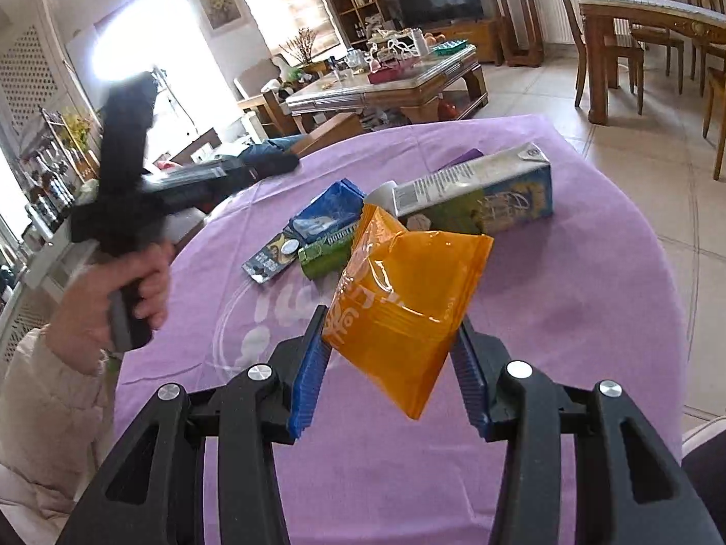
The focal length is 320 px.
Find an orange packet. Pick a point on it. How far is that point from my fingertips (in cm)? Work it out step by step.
Where the fingertips would meet: at (392, 322), depth: about 12.9 cm
Orange packet: at (406, 286), depth: about 10.2 cm
Forward = object depth - fingertip depth = 10.2 - 12.9 = -2.7 cm
Right of the fingertips: about 0.4 cm
Down from the fingertips: about -2.0 cm
Total distance = sqrt(forward^2 + right^2 + down^2) = sqrt((-2.7)^2 + 0.4^2 + (-2.0)^2) = 3.4 cm
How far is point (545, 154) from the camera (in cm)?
28.3
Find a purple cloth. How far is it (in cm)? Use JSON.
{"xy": [577, 293], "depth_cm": 17.4}
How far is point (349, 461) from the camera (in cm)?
14.9
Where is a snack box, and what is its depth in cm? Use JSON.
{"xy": [500, 191], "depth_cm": 22.0}
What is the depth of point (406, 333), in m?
0.10
